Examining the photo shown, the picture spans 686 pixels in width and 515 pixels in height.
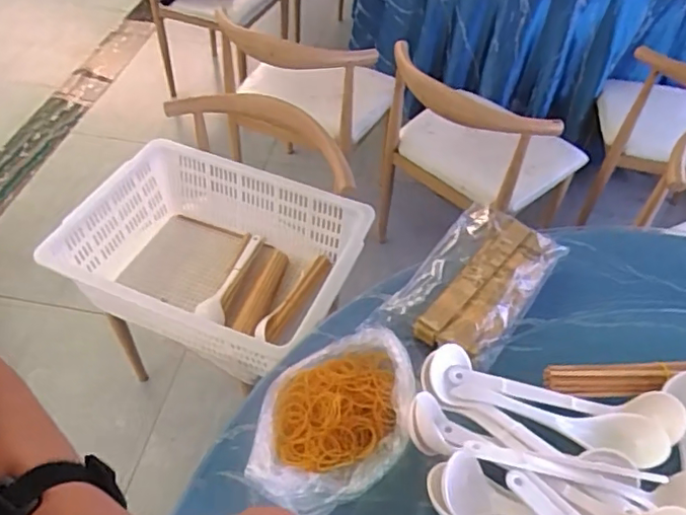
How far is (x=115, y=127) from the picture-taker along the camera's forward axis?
2.17 m

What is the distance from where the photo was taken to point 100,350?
163.5 centimetres

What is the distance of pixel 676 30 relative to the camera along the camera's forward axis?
1724 mm

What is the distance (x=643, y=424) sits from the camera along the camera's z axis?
71.0 centimetres

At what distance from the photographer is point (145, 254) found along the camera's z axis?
4.385 ft

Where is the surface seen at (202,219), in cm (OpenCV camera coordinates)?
(-33.8, -9.1, 140.3)

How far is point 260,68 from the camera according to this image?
1.65 metres

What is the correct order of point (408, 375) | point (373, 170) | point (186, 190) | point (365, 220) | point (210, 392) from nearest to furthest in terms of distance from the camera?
point (408, 375) → point (365, 220) → point (186, 190) → point (210, 392) → point (373, 170)

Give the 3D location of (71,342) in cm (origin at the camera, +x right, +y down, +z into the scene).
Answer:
(-76.3, 23.8, 164.5)

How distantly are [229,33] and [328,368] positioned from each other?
1.12m

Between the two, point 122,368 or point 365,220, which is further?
point 122,368

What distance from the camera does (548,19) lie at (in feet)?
5.57

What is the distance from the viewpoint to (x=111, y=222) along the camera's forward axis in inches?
48.73

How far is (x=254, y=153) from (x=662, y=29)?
4.332ft

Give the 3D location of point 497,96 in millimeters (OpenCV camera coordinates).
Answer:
(489, -510, 1858)

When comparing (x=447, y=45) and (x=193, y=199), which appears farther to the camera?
(x=447, y=45)

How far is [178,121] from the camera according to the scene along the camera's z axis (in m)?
2.11

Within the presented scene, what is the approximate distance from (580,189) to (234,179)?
1120 millimetres

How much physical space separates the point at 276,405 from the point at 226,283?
52.7 centimetres

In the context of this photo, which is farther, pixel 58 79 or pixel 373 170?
pixel 58 79

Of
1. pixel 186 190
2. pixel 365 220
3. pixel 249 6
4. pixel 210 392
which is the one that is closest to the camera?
pixel 365 220

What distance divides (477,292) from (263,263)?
1.867ft

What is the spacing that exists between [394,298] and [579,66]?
1276 mm
